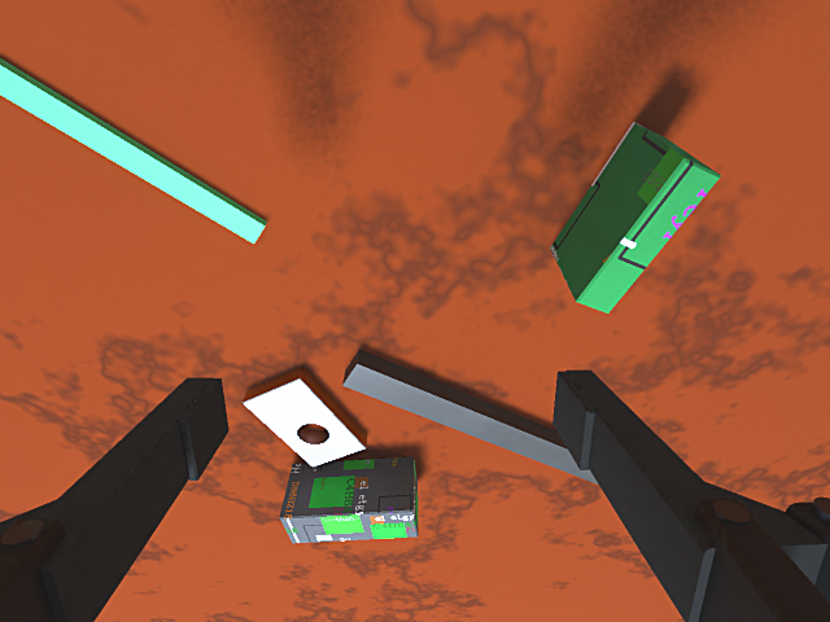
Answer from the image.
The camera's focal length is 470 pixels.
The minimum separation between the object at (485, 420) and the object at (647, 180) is 9.2 cm.
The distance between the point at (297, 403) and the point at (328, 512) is 6.7 cm.
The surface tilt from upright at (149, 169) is 90 degrees.
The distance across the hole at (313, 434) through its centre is 1.8 cm.
